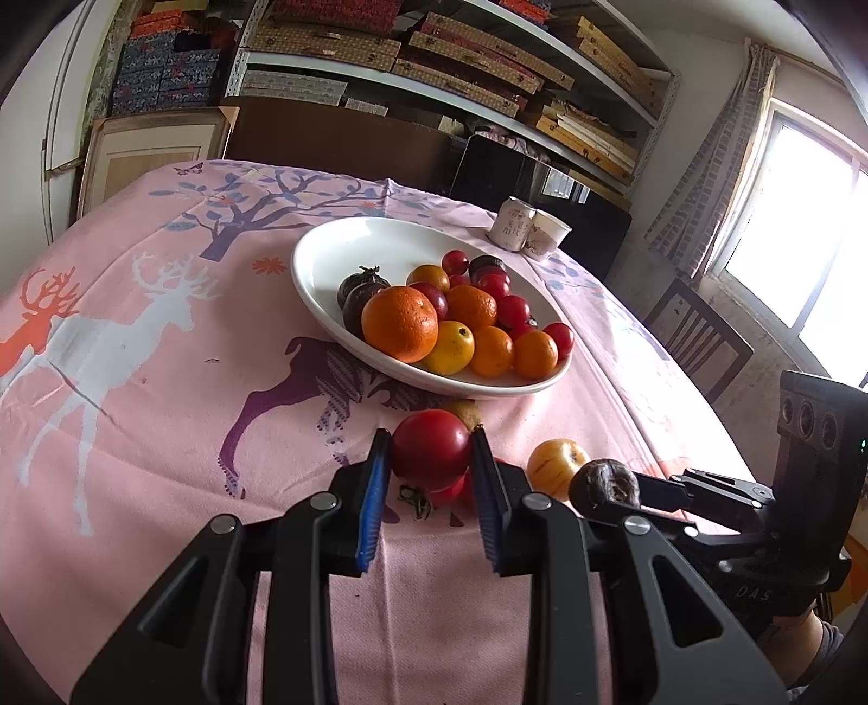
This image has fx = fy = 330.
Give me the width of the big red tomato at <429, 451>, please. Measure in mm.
28
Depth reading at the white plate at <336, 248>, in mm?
295
